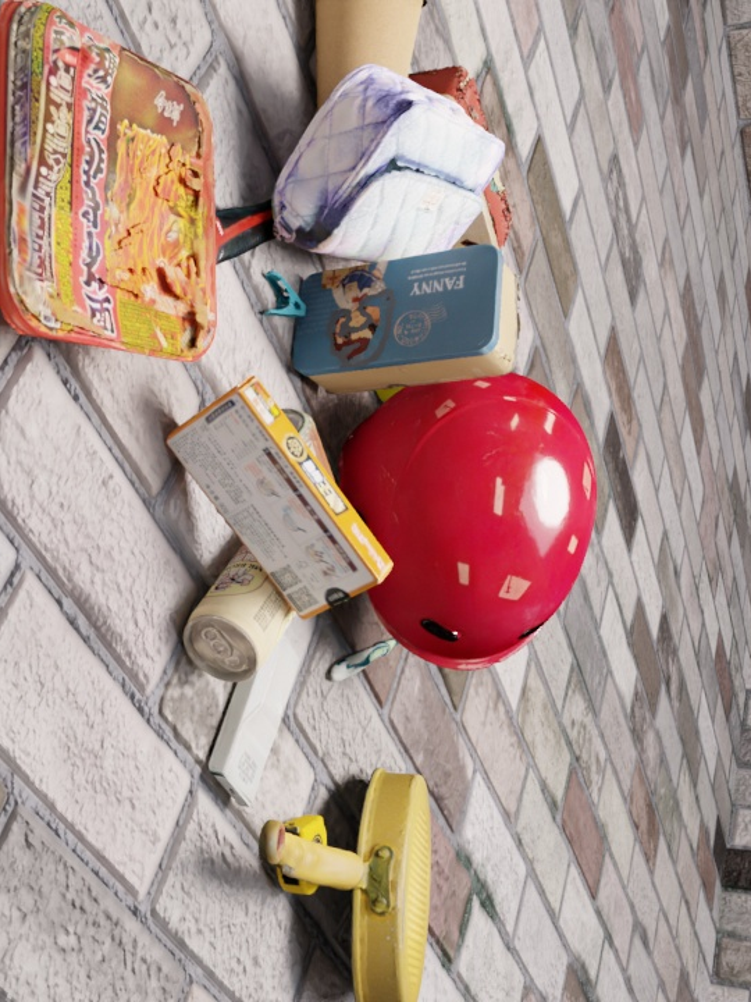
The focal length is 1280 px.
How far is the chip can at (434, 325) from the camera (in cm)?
116.4
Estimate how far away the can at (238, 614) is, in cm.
87.1
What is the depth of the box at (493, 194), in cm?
110.3
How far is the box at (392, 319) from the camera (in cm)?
95.9
